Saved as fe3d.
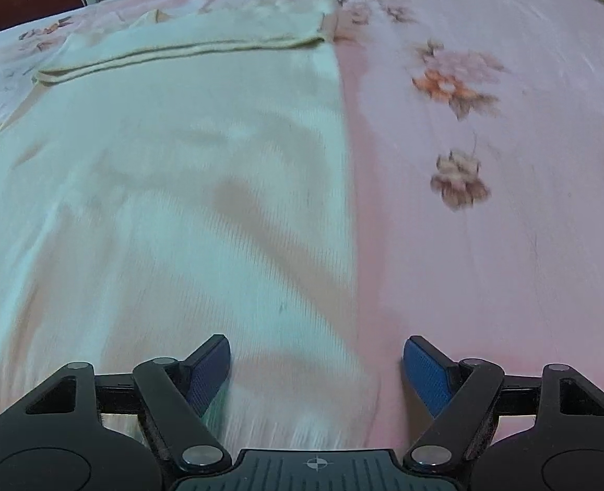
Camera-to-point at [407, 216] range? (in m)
approx. 0.219 m

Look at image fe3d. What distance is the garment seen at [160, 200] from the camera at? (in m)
approx. 0.228 m

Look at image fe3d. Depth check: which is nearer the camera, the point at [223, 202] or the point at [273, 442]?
the point at [273, 442]

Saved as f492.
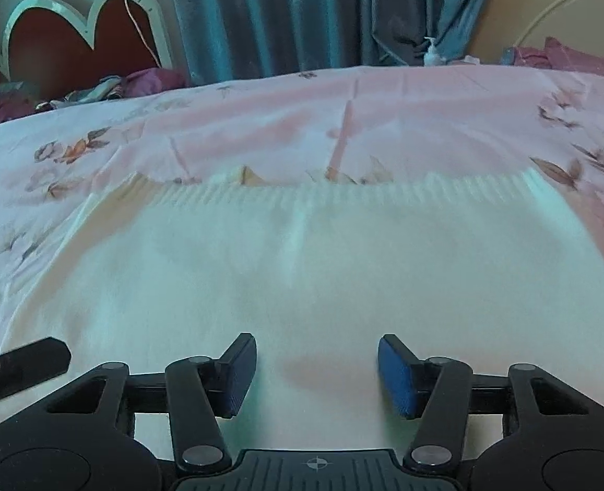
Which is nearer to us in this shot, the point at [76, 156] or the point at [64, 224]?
the point at [64, 224]

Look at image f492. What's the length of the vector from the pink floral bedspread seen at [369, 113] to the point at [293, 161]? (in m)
approx. 0.103 m

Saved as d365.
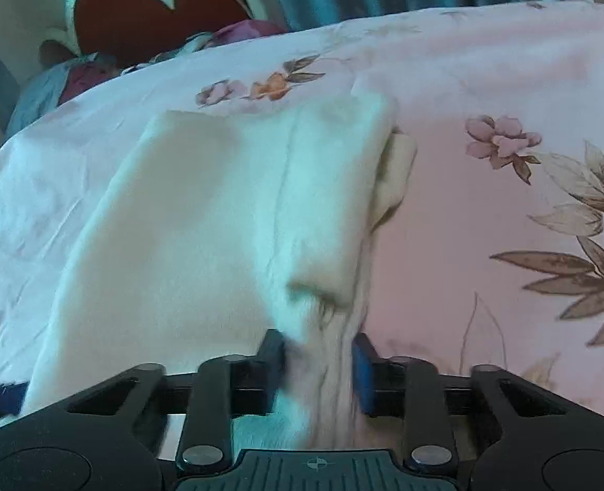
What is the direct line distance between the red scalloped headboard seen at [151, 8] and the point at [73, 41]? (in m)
approx. 0.552 m

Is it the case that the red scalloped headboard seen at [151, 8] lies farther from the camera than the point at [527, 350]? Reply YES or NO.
YES

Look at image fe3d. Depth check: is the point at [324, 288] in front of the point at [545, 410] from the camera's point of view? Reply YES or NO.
NO

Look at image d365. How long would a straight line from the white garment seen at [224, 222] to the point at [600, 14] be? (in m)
approx. 0.425 m

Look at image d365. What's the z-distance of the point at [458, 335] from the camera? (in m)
approx. 0.144 m

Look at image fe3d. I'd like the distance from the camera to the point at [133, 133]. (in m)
approx. 0.286 m

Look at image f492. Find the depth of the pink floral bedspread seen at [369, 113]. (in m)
approx. 0.367 m

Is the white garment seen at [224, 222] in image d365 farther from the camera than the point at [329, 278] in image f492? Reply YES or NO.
NO

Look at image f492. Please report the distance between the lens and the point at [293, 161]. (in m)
approx. 0.329 m

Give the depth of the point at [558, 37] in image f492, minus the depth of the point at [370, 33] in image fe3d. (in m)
0.754 m

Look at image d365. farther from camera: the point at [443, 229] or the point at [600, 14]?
the point at [600, 14]

